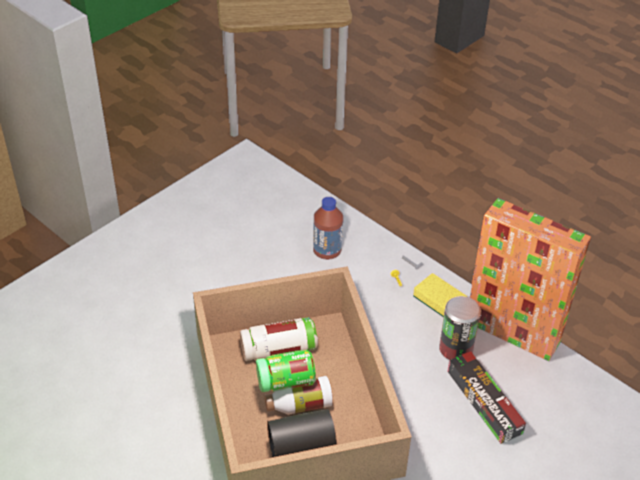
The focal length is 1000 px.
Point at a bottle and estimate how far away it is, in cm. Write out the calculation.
Position in the image: (327, 230)
Endpoints: (313, 228), (342, 228)
Size in the image = 342 - 313 = 29 px
True size ~ 5.9 cm
Depth = focal length * true size / size in the image = 1000 * 5.9 / 29 = 203.4 cm
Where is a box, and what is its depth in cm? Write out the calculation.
Position in the image: (486, 397)
Endpoints: (457, 357), (515, 436)
Size in the image = sqrt((515 - 457)**2 + (436 - 357)**2) = 98 px
True size ~ 18.4 cm
Depth = focal length * true size / size in the image = 1000 * 18.4 / 98 = 187.8 cm
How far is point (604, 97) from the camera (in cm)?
379.2
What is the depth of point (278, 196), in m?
2.243
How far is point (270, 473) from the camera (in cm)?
162.4
